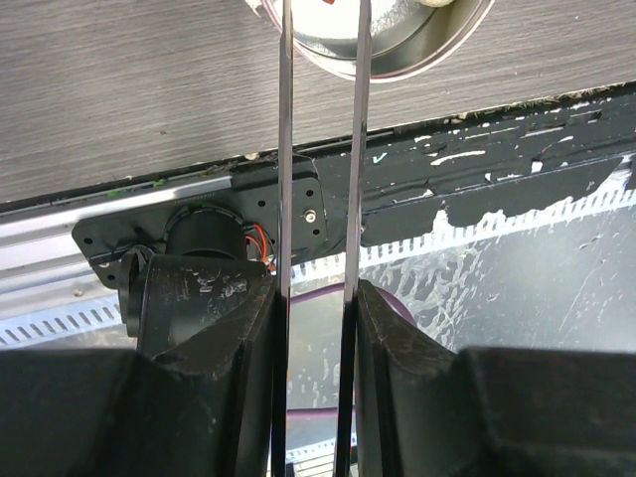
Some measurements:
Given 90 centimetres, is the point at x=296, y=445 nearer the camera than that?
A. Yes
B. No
A. Yes

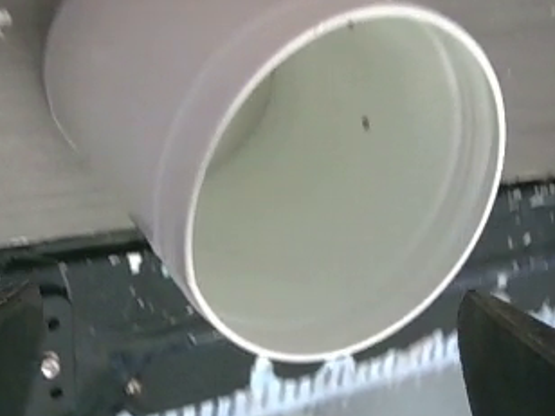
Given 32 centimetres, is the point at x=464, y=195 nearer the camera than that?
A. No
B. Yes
B. Yes

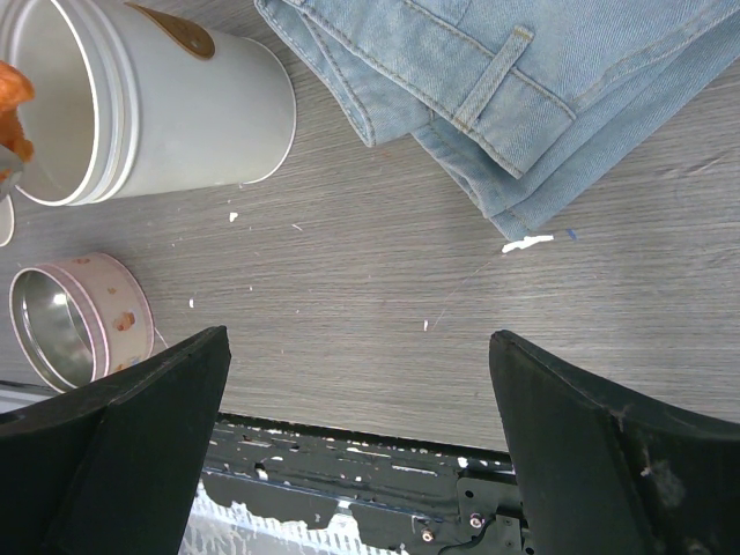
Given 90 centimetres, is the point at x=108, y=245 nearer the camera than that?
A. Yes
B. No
A. Yes

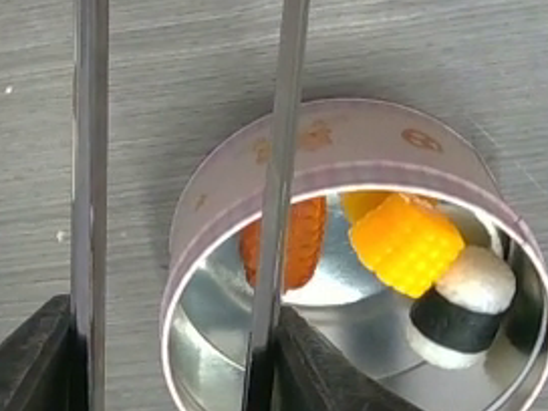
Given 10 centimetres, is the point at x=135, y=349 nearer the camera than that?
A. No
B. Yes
A. No

